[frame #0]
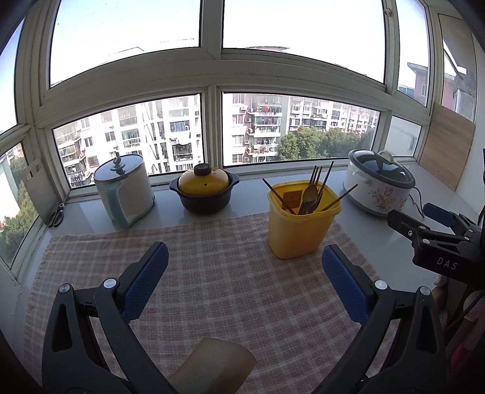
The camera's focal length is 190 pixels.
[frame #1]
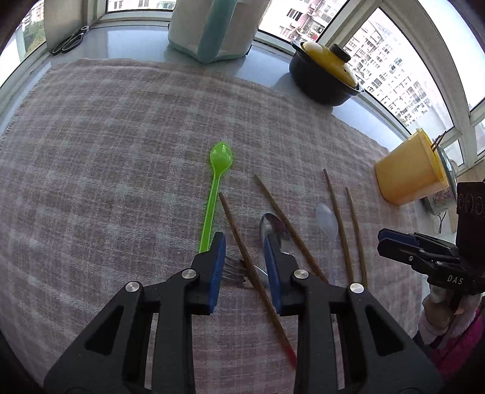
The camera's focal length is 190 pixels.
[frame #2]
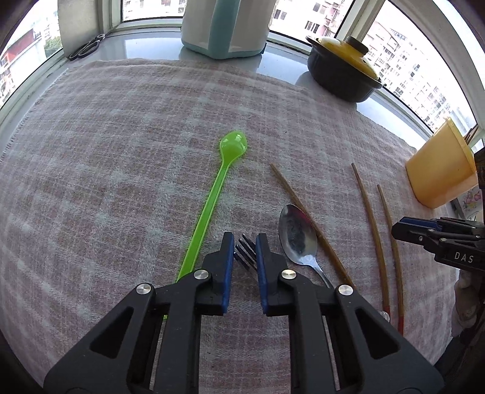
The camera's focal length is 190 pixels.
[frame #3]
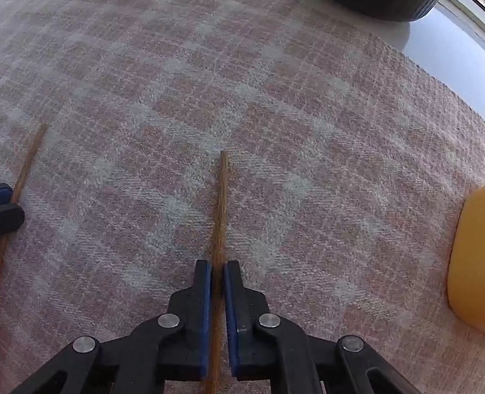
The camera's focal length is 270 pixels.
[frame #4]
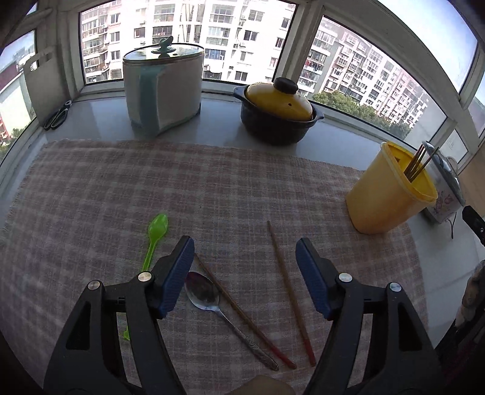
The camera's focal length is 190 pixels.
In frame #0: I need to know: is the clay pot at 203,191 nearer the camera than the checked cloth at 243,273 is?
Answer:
no
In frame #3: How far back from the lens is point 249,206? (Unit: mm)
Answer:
About 135 mm.
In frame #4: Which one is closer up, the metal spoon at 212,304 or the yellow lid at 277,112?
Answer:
The metal spoon sits closer.
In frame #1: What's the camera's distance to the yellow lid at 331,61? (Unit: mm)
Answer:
Somewhere near 259 mm.
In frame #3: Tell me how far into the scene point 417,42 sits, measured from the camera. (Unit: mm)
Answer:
Depth: 181 mm.
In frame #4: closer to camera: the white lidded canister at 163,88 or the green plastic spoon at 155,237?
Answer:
The green plastic spoon, it seems.
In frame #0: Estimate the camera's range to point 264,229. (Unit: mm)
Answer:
477 mm, roughly.
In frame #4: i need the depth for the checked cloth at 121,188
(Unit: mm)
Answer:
Looks like 244 mm.
